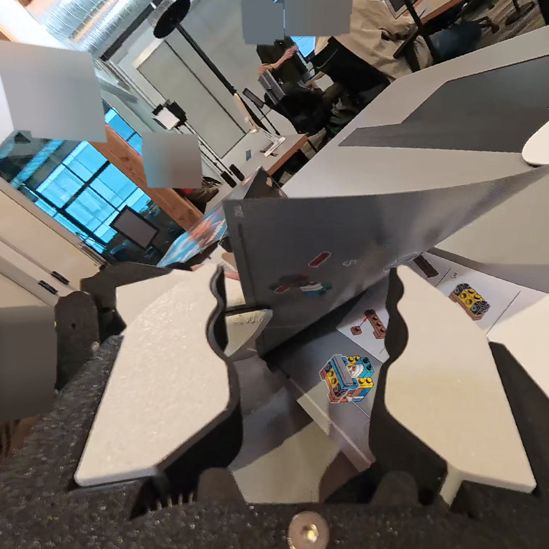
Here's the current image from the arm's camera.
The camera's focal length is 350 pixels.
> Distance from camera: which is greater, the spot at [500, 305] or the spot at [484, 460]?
the spot at [500, 305]
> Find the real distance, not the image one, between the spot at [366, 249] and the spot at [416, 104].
approx. 0.466 m
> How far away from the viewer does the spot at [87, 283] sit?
approx. 0.221 m
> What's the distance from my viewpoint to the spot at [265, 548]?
approx. 0.047 m
